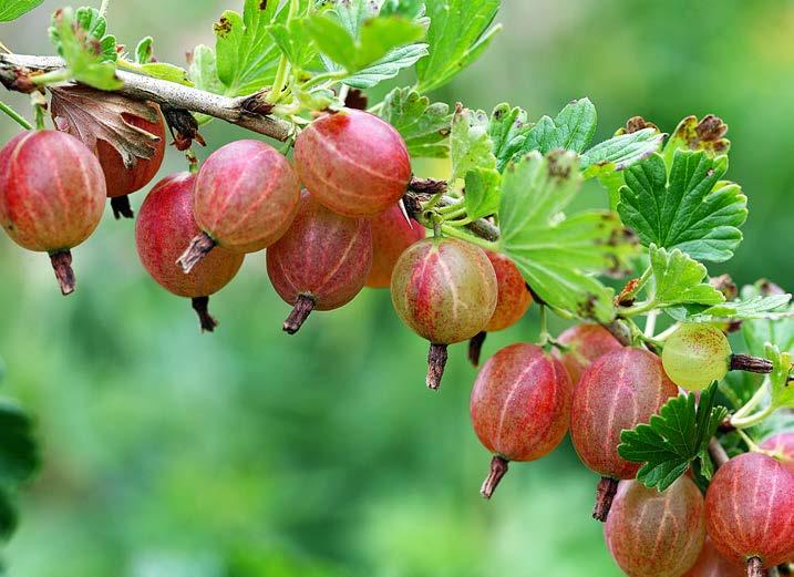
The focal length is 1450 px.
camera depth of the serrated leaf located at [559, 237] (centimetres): 25.2
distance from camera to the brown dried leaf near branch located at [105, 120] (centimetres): 27.3
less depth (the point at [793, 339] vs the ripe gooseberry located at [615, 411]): ripe gooseberry located at [615, 411]
